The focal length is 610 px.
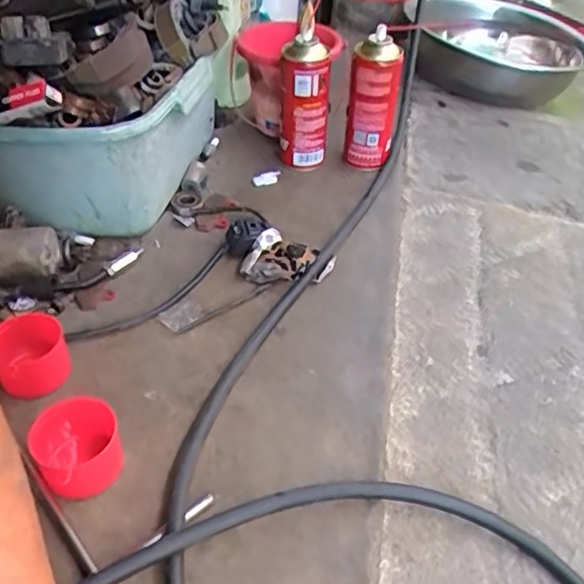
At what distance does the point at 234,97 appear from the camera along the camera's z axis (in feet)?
3.191

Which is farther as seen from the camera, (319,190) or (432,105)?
(432,105)

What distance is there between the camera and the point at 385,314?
66.1cm

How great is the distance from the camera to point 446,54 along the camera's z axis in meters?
1.070

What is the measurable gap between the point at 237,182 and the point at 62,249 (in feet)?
0.932

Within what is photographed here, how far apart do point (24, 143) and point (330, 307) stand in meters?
0.363

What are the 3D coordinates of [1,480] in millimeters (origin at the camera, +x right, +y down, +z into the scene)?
(-152, 99, 318)

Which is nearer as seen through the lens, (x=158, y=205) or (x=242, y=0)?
(x=158, y=205)

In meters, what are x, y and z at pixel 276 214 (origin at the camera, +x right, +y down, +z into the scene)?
(-0.021, -0.104, 0.811)

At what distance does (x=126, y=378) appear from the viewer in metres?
0.584

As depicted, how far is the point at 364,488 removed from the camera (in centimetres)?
48.6

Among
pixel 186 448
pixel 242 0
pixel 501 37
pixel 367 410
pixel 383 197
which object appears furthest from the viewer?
pixel 501 37

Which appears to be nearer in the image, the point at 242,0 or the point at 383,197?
the point at 383,197

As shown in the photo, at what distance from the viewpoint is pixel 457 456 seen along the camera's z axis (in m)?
0.549

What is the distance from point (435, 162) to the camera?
92.9cm

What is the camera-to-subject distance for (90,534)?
0.473m

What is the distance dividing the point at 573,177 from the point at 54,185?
2.457 ft

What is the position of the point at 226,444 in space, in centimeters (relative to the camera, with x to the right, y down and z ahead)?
(-5.8, 13.5, 53.9)

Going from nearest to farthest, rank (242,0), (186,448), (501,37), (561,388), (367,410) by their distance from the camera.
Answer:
(186,448), (367,410), (561,388), (242,0), (501,37)

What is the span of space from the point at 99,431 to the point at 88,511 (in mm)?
66

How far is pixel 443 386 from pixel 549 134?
626 mm

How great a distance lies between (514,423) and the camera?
58.0 centimetres

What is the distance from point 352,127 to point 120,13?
0.349m
